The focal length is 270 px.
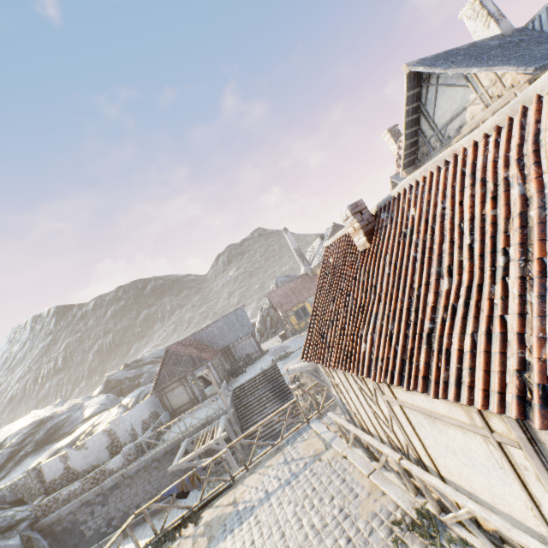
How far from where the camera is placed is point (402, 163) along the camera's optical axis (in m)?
11.4

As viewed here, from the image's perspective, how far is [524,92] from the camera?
3.85 meters

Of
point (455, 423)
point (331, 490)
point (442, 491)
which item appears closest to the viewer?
point (455, 423)

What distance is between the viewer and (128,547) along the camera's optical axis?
962cm

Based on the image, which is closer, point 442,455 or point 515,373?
point 515,373

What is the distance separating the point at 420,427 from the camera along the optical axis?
192 inches

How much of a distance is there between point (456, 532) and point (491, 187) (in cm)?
579

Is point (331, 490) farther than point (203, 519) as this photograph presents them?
No

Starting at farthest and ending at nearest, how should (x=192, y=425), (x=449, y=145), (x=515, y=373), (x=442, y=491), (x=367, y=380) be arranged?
(x=192, y=425) > (x=449, y=145) > (x=367, y=380) > (x=442, y=491) > (x=515, y=373)

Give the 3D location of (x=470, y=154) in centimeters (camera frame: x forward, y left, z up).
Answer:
(457, -328, 199)

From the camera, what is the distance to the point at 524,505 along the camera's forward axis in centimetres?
354

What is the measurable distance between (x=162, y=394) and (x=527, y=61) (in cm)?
2951

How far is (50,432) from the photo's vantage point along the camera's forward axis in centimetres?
2805

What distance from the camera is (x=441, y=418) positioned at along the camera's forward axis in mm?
4156

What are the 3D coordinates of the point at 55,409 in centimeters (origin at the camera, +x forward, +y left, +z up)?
(3228, 2577, -1599)

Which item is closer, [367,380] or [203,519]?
[367,380]

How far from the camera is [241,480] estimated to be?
10008 millimetres

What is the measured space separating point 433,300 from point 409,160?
9.45m

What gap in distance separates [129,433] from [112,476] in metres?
2.58

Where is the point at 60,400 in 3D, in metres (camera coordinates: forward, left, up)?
(34.53, 26.92, -15.92)

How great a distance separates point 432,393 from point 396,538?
365 cm

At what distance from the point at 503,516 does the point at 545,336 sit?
10.4 ft

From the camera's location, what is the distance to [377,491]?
657 cm
